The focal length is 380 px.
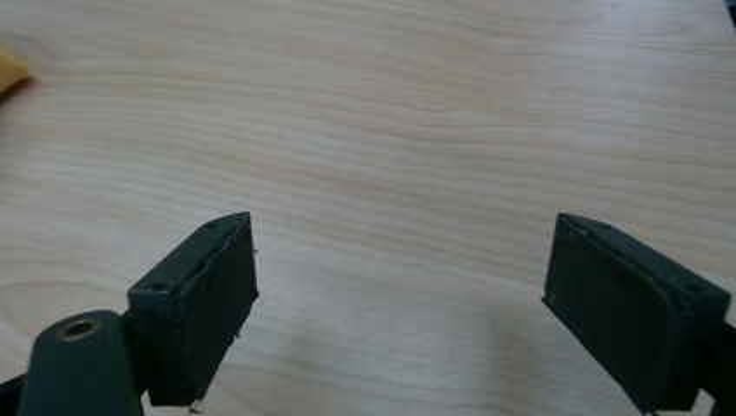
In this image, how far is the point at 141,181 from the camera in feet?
0.512

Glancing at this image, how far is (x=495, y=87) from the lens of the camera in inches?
6.94

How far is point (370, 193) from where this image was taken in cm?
14.6

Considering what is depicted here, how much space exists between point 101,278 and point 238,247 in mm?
82

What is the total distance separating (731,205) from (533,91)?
8.5 centimetres

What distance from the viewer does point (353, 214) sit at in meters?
0.142

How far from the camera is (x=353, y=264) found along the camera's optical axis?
0.130 metres

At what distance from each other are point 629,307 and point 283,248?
0.335 ft

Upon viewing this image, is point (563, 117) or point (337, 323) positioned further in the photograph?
point (563, 117)

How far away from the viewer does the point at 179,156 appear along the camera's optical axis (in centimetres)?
16.2

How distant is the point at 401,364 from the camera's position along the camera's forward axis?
0.111 meters

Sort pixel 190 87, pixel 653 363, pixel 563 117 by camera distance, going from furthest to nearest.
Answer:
pixel 190 87 > pixel 563 117 > pixel 653 363

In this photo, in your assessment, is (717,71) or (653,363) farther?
(717,71)

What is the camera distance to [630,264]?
0.226 ft

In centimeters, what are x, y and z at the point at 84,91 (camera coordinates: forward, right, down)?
(19.1, -14.5, -6.0)

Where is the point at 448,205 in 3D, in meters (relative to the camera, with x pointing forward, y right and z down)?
(0.141, 0.030, -0.001)

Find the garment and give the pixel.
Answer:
(9, 71)

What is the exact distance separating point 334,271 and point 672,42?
20.4 centimetres
